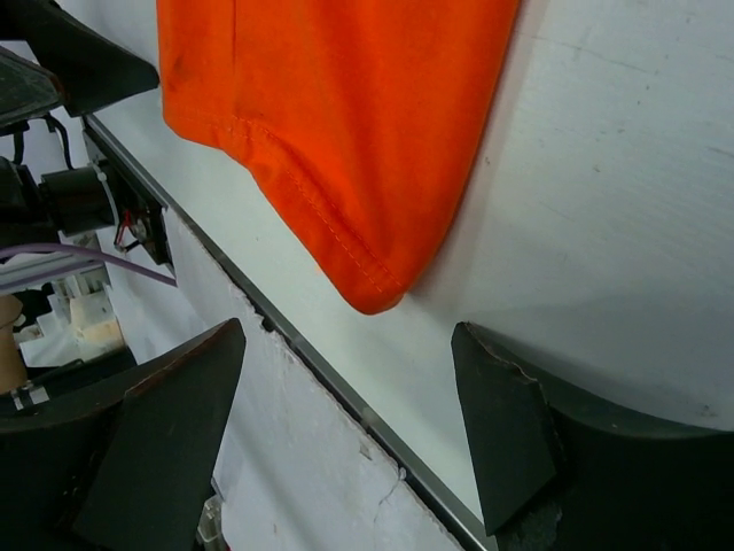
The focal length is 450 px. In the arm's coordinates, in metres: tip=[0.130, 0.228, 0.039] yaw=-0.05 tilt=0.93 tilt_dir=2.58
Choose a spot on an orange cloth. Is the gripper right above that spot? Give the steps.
Orange cloth: at (350, 106)
Spot straight below the gripper: (386, 315)
Error right in the picture: about -0.017 m
Error up in the picture: about 0.067 m
Picture right, in the arm's axes = (cos(yaw), sin(yaw)) = (cos(-0.05), sin(-0.05)) = (0.999, -0.050)
Picture up, in the arm's axes = (-sin(yaw), cos(yaw)) = (0.050, 0.999)
Move = error right * picture right + error up * picture up = -0.017 * (0.999, -0.050) + 0.067 * (0.050, 0.999) = (-0.014, 0.068) m
Target = tip + move = (0.130, 0.228) + (-0.014, 0.068) = (0.116, 0.296) m
Length of the move = sqrt((-0.014)^2 + 0.068^2) = 0.069 m
Lined up (within 0.02 m)? 0.069 >= 0.02, so no
